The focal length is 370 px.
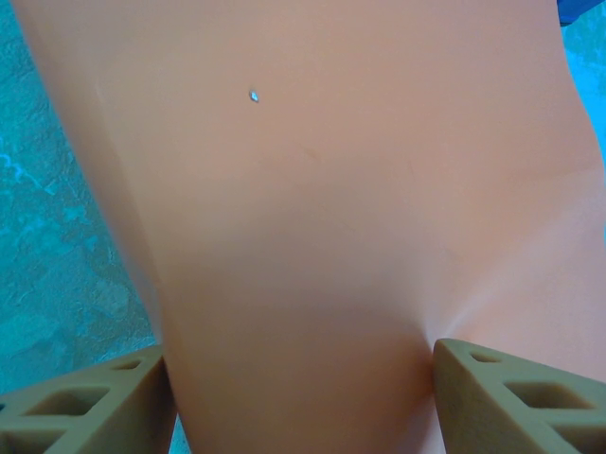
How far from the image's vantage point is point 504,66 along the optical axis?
0.414 ft

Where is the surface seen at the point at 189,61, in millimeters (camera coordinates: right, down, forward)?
(-27, -41, 91)

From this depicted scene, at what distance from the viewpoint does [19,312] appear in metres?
0.103

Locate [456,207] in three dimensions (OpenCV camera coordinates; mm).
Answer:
(49, -5, 114)

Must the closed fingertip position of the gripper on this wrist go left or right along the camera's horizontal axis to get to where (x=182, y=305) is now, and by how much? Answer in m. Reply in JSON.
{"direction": "left", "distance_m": 0.026}

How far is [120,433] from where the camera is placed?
66 millimetres

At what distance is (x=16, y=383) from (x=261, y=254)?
0.081m

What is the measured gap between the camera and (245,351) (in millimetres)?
81

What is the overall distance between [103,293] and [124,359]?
3.8 centimetres

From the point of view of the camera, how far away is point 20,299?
10.3 centimetres

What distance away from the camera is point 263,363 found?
8.1cm

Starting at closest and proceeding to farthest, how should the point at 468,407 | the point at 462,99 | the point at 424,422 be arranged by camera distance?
the point at 468,407 → the point at 424,422 → the point at 462,99

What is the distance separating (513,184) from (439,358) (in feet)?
0.237

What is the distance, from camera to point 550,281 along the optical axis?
0.132 m

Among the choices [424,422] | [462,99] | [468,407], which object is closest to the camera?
[468,407]

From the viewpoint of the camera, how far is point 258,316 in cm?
8.3

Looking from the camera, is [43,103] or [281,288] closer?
[281,288]

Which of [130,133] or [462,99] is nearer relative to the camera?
[130,133]

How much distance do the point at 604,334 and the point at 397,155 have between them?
117 millimetres

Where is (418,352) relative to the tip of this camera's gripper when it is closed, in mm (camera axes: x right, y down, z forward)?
(30, -1, 2)

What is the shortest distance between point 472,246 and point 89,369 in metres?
0.108

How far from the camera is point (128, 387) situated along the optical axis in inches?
2.79

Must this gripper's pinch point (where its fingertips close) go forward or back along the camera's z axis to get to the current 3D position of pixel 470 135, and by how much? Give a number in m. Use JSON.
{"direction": "forward", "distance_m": 0.028}

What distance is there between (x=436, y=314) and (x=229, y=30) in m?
0.094

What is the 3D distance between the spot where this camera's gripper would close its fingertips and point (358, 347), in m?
0.015

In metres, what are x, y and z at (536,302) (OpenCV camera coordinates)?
(0.083, 0.027, 0.128)

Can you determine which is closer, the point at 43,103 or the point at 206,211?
the point at 206,211
